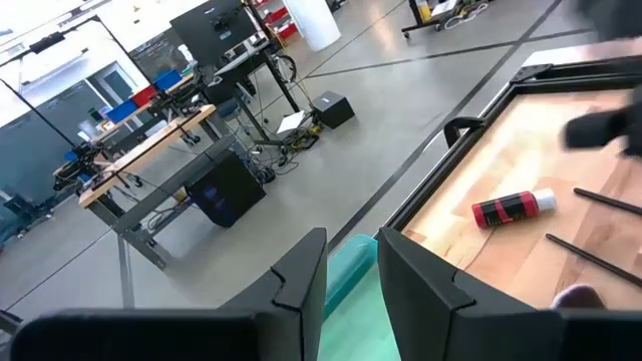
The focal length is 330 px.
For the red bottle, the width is 1.4 inches.
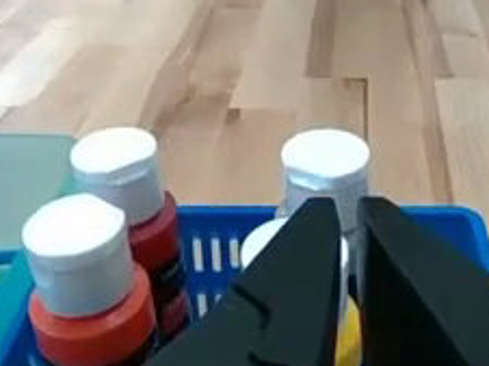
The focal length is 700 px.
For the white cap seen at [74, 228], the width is 0.9 inches.
